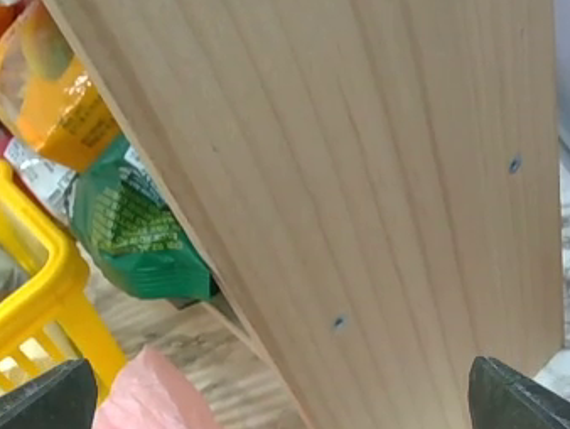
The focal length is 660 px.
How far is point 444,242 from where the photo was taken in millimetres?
335

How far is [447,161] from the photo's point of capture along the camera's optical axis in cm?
31.0

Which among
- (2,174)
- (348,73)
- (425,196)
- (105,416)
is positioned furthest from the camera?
(2,174)

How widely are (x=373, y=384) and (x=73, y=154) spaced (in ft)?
0.644

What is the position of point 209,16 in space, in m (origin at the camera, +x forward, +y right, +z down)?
(0.211, -0.023, -0.060)

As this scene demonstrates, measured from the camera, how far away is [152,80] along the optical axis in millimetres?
207

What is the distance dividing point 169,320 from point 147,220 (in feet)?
1.293

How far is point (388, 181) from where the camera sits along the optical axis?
0.955 ft

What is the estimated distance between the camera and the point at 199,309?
649 mm

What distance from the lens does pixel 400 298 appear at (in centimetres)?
33.2

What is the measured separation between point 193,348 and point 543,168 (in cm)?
37.0

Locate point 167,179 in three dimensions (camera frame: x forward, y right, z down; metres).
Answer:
(0.226, -0.039, -0.011)

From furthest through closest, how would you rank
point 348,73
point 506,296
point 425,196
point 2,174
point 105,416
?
1. point 2,174
2. point 506,296
3. point 105,416
4. point 425,196
5. point 348,73

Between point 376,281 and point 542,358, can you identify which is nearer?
point 376,281

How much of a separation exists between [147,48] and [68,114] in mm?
150

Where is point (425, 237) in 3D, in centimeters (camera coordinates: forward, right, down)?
(32.4, 6.9, 1.1)

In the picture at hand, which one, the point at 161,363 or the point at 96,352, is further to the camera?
the point at 96,352

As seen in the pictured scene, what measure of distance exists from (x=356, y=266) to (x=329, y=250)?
0.86 inches

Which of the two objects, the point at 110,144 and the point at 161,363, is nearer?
the point at 110,144

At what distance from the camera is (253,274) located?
10.39 inches

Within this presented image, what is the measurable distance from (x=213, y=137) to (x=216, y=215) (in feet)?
0.096

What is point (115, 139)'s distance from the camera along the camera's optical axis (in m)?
0.329

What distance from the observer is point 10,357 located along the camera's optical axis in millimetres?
363
